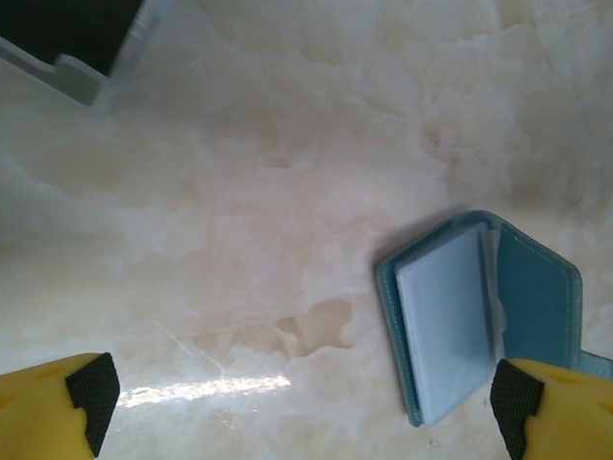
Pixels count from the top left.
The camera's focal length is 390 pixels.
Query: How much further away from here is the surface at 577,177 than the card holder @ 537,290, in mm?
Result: The surface at 577,177 is 86 millimetres farther back.
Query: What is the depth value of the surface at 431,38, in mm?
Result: The camera is 183 millimetres from the surface at 431,38.
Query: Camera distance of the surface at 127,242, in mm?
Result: The camera is 131 millimetres from the surface at 127,242.
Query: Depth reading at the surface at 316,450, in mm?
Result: It's 189 millimetres away.
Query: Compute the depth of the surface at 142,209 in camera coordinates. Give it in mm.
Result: Maybe 131 millimetres.
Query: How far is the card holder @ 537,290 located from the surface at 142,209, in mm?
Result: Around 179 millimetres.
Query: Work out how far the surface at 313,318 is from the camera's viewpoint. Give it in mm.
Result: Roughly 175 millimetres.
